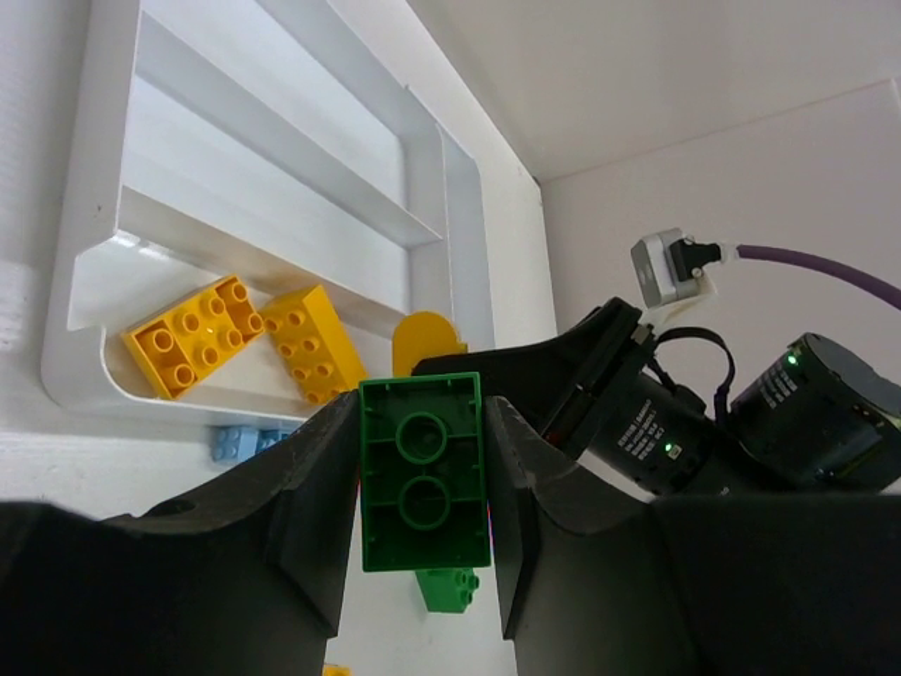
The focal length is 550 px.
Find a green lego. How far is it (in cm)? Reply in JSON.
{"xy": [423, 472], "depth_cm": 14.0}
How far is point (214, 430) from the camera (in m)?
0.258
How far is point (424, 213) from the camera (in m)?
0.449
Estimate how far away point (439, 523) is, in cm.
13.1
